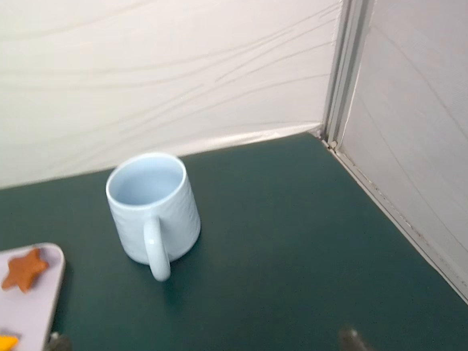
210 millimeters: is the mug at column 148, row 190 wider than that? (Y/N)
N
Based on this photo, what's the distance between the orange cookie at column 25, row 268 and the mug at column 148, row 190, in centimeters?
16.8 centimeters
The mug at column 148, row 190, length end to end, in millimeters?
137 millimeters
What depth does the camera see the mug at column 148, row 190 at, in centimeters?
34.8 centimeters
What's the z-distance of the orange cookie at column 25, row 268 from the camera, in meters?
0.321 meters
